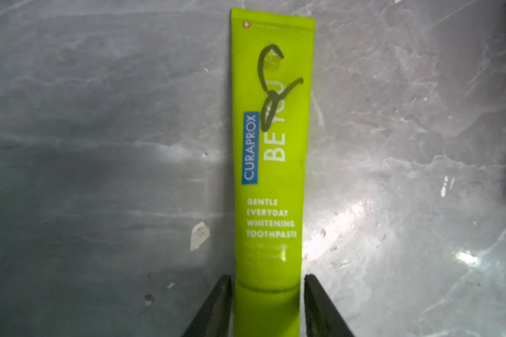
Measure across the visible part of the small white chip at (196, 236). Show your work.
Real size ~ 1.2 cm
Edges: (190, 244), (207, 225)
Size in the image = sqrt((207 - 190)**2 + (244 - 225)**2) = 25 px
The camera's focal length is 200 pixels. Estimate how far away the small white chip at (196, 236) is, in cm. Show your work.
Depth = focal length * real size / size in the image = 200 * 1.2 / 25 = 9.6 cm
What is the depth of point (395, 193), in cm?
11.6
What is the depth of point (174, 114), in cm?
10.0
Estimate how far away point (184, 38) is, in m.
0.103
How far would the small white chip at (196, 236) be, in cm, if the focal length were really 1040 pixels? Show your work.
Depth = focal length * real size / size in the image = 1040 * 1.2 / 25 = 49.9 cm
